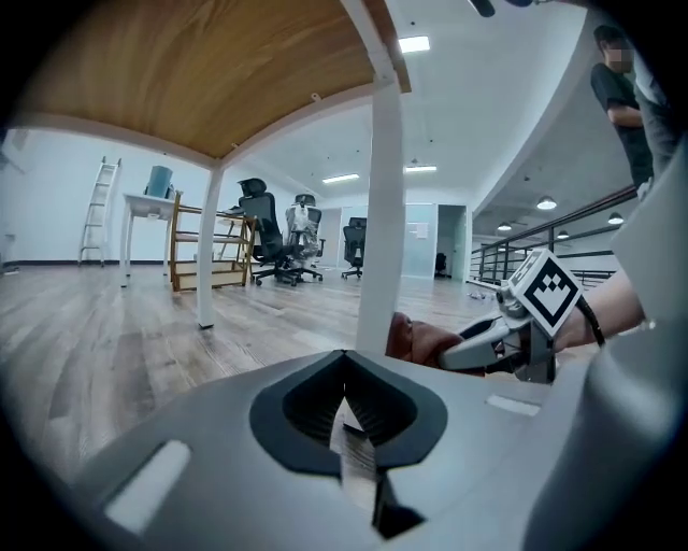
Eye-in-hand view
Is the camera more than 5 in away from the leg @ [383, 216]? yes
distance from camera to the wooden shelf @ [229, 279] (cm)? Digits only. 131.0
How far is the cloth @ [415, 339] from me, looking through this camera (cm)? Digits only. 20.2
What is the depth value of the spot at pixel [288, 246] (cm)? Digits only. 174.4
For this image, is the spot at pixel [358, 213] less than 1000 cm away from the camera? yes
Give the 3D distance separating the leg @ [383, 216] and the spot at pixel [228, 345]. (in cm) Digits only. 62.1
